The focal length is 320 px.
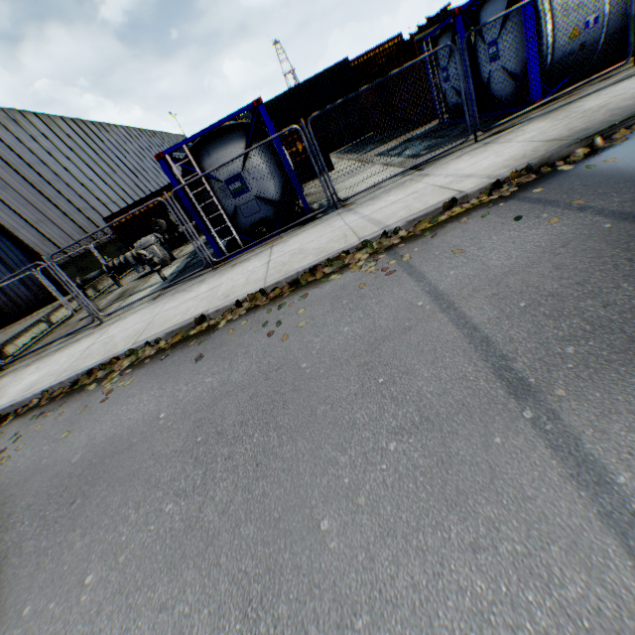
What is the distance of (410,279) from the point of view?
4055 mm

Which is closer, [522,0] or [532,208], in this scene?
[532,208]

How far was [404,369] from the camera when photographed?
2779 mm

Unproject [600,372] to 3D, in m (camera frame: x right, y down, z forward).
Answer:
(1.80, 0.35, 2.01)

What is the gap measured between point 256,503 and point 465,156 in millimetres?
7960

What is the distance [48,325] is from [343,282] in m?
14.8

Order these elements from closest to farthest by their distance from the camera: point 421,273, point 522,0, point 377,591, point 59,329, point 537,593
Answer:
1. point 537,593
2. point 377,591
3. point 421,273
4. point 522,0
5. point 59,329

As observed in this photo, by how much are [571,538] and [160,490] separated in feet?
9.75

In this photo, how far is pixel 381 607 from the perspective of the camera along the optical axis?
1.53m

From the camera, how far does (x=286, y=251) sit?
707cm

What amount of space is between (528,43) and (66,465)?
1228cm

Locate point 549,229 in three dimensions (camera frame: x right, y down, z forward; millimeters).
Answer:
(2642, -1001, 3621)

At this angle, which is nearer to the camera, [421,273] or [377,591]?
[377,591]

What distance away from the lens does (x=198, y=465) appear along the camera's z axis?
9.48 ft

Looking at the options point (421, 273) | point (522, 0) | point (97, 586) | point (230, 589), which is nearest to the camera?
point (230, 589)

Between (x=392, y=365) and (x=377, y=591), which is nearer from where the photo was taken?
(x=377, y=591)

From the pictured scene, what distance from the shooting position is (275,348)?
4.07 metres

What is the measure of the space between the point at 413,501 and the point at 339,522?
1.53 ft

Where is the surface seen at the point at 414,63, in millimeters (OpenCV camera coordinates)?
(2136, -5620, 7012)

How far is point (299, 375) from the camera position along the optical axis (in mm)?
3373

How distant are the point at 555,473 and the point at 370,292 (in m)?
2.86

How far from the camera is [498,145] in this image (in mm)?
6758

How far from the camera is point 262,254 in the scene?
782 centimetres
